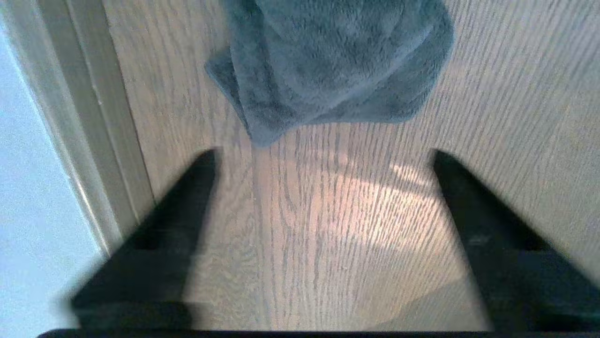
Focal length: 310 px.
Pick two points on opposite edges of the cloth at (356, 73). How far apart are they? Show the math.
Physical span ≈ 18.0 cm
Endpoints: (208, 73), (439, 73)
Span in the image = 439 - 208 = 231 px
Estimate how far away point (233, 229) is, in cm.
34.6
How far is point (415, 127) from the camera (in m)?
0.255
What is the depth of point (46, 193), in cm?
22.1
